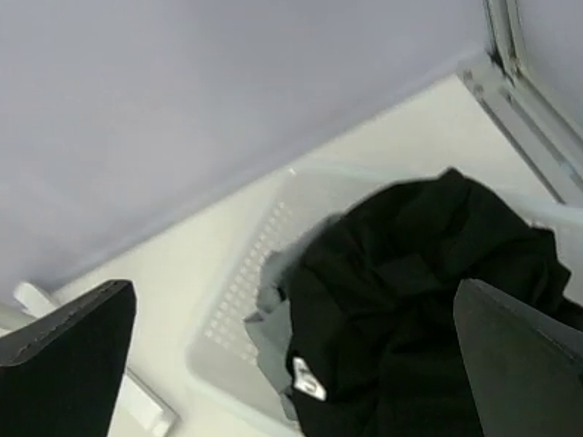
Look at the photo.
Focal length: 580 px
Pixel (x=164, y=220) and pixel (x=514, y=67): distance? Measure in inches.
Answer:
20.4
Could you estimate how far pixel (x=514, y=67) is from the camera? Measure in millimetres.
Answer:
746
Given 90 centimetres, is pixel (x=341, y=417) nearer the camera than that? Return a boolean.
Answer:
True
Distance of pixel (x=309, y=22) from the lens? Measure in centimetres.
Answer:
66.6
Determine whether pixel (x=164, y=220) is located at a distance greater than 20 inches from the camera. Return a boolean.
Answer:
True
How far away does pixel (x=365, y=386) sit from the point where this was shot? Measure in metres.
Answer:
0.430
